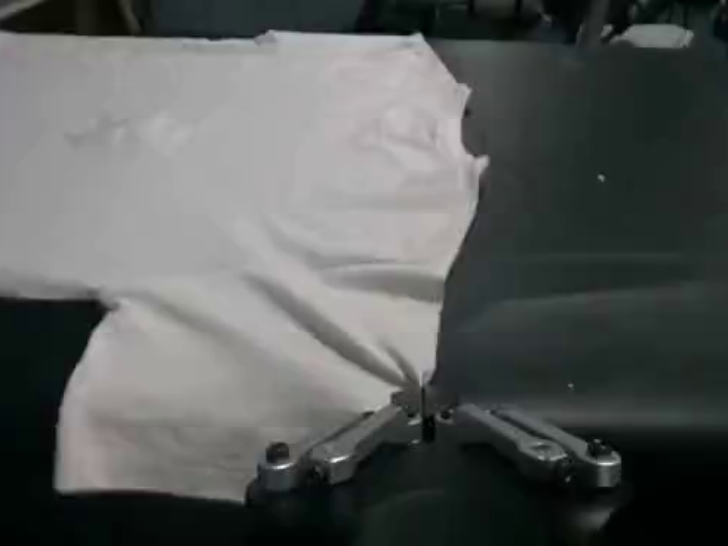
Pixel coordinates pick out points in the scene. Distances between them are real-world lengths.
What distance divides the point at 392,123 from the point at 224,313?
268 mm

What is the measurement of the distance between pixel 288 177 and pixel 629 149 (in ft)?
1.012

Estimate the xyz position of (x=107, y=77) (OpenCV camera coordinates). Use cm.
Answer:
(-28.5, -21.7, 55.9)

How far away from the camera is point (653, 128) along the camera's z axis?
18.10 inches

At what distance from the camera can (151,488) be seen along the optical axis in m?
0.217

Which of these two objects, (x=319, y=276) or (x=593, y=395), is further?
(x=319, y=276)

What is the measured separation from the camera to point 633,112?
19.14 inches

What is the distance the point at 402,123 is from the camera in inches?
18.28

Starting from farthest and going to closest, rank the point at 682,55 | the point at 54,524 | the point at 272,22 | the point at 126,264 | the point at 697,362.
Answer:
the point at 272,22 > the point at 682,55 > the point at 126,264 > the point at 697,362 > the point at 54,524

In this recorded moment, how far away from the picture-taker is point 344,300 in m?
0.292

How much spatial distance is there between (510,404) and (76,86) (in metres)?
0.553

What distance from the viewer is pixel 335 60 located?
0.587 metres

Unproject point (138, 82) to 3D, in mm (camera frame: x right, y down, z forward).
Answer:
(-247, -209, 549)

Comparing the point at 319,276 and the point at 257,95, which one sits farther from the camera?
the point at 257,95

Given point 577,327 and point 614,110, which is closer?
point 577,327

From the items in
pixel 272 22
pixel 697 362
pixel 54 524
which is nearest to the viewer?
pixel 54 524

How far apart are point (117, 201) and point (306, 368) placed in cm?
22.1

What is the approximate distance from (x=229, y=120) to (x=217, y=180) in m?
0.109

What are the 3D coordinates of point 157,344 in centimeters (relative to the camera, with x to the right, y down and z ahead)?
(-11.1, 3.9, 26.9)

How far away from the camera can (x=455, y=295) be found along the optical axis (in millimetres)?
296

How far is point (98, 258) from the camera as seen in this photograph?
32.6 centimetres

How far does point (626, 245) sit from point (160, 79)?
506 mm

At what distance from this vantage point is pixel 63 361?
0.271 metres
